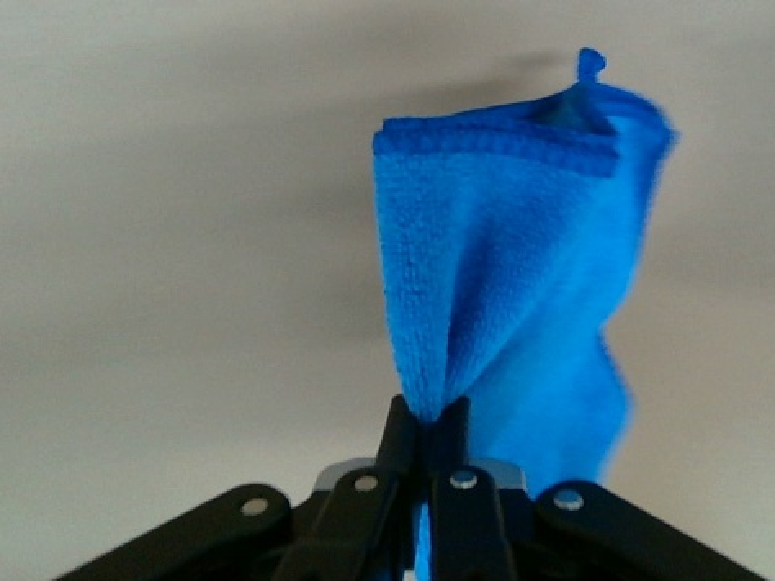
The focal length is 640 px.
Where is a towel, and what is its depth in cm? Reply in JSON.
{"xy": [512, 205], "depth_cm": 14.7}
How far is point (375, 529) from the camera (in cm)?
10.1
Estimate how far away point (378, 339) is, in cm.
41.4
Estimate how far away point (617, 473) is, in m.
0.431
